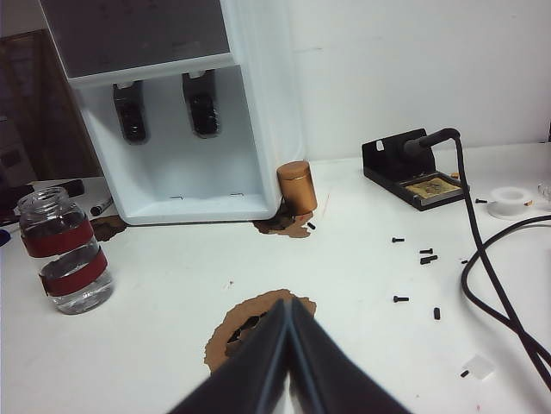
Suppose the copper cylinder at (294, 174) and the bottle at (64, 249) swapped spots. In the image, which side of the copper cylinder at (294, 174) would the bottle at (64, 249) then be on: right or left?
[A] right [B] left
A
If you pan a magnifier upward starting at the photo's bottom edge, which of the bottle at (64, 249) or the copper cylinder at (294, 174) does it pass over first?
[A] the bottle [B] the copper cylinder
A
